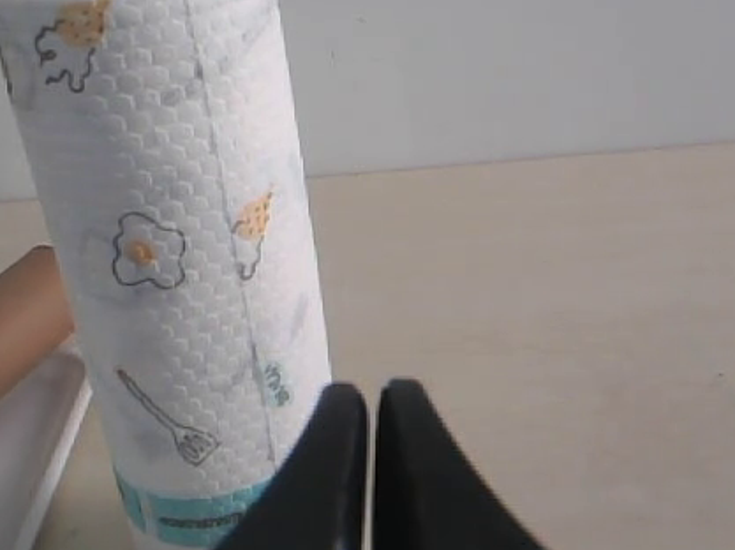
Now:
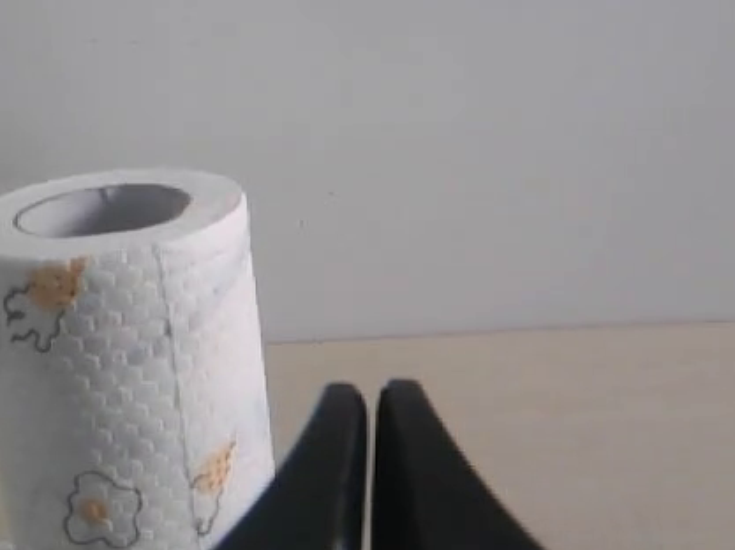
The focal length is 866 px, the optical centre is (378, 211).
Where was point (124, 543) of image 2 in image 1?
[171, 284]
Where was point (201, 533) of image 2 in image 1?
[244, 277]
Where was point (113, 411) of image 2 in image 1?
[151, 153]
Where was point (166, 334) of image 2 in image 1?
[197, 75]
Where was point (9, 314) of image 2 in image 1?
[41, 55]
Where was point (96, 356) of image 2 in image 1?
[129, 96]
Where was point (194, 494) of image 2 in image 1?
[236, 239]
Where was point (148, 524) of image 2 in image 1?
[193, 265]
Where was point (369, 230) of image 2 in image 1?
[404, 57]
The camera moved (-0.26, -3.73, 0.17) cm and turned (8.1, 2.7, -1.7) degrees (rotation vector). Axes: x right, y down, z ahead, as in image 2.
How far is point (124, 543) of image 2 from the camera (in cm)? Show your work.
Same point in image 1: (171, 284)
Lens distortion: small
Without the rotation = (171, 284) rotated by (-8.1, -2.7, 1.7) degrees = (118, 404)
Parallax in y = 404 - 543 = -139 px
Pixels from centre = 404 - 211 = 193 px
Depth = (focal length * move down - pixels from centre * move ahead) / parallax = (866 * (-3.73) - 193 * 0.17) / (-139) = (-3230.18 - 32.81) / (-139) = -3262.99 / (-139) = 23.5 cm
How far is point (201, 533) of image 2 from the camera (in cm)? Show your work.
Same point in image 1: (244, 277)
Lens distortion: small
Without the rotation = (244, 277) rotated by (-8.1, -2.7, 1.7) degrees = (195, 399)
Parallax in y = 399 - 533 = -134 px
Pixels from centre = 399 - 211 = 188 px
Depth = (focal length * move down - pixels from centre * move ahead) / parallax = (866 * (-3.73) - 188 * 0.17) / (-134) = (-3230.18 - 31.96) / (-134) = -3262.14 / (-134) = 24.3 cm
